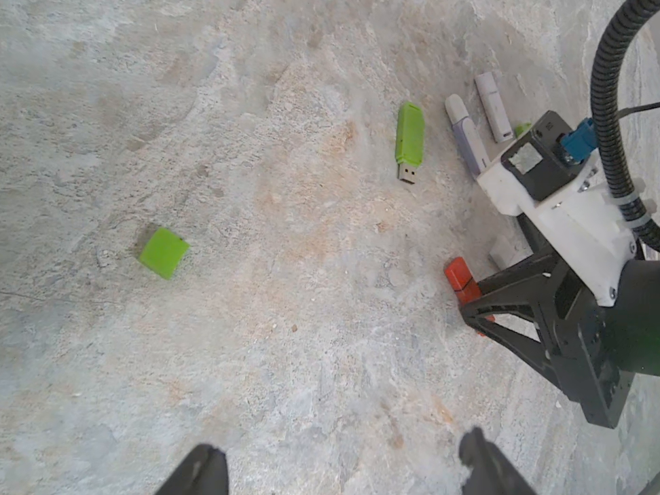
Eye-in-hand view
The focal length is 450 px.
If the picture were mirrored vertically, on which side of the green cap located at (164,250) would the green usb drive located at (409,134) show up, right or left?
right
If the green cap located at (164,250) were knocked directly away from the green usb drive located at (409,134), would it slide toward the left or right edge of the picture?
left
